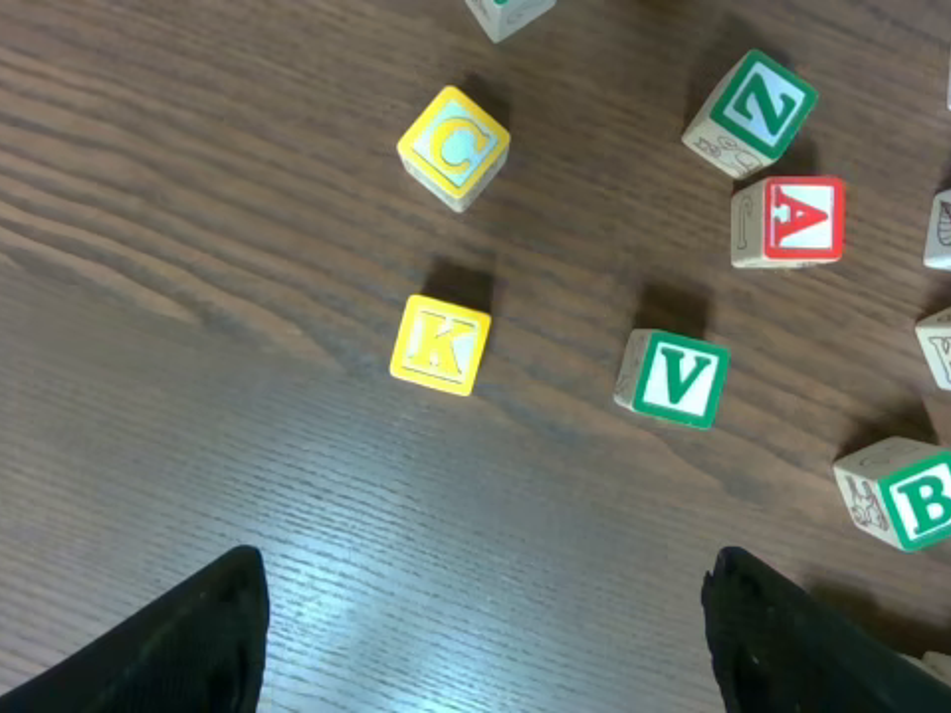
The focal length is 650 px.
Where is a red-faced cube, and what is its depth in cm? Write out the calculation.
Location: (791, 208)
Endpoints: (788, 177), (788, 266)
Size in the image = 266 − 177 = 89 px
True size ≈ 3.1 cm
Distance from the camera = focal length × true size / size in the image = 650 × 3.1 / 89 = 22.6 cm
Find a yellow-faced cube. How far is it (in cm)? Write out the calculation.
Location: (444, 329)
Endpoints: (398, 333), (480, 357)
Size in the image = √((480 − 398)² + (357 − 333)²) = 85 px
True size ≈ 3.0 cm
Distance from the camera = focal length × true size / size in the image = 650 × 3.0 / 85 = 22.9 cm
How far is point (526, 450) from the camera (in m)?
0.26
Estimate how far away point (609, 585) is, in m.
0.26
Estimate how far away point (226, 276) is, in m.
0.25
